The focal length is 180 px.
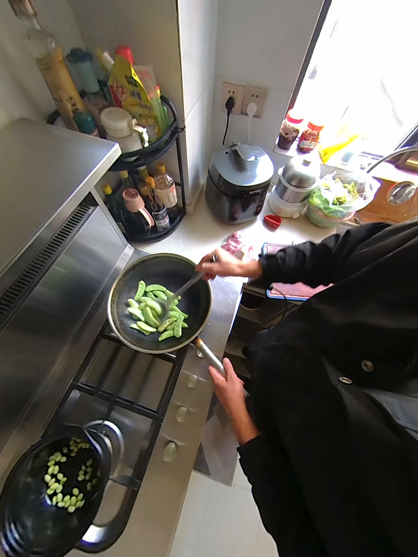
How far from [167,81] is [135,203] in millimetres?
354

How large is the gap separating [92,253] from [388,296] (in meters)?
0.95

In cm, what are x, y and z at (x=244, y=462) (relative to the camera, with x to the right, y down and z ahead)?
(7.1, 36.6, 36.5)

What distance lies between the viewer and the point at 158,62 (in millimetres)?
497

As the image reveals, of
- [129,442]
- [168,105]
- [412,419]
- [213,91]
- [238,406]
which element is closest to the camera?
[412,419]

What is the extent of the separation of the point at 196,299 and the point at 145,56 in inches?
28.05

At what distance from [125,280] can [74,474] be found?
0.54m

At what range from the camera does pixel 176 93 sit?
0.54m

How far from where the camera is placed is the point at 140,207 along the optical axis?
0.68 m

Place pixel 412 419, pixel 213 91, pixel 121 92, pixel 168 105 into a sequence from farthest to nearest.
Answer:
pixel 213 91 > pixel 168 105 > pixel 121 92 > pixel 412 419

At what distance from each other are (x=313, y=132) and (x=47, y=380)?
152.0 centimetres

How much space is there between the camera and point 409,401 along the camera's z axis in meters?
0.17

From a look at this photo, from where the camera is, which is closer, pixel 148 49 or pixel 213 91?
pixel 148 49

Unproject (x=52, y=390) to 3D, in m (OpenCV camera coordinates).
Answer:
(-0.623, 0.446, 0.731)

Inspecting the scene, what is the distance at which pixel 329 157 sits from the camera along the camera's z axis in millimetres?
838

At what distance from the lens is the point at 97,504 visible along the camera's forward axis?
46.9 cm

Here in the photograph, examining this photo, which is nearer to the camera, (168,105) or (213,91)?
(168,105)

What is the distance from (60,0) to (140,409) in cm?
110.2

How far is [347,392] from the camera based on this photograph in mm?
193

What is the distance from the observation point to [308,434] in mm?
256

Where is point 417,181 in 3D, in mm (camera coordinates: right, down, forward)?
(997, -466, 876)

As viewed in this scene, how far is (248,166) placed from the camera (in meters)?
0.72
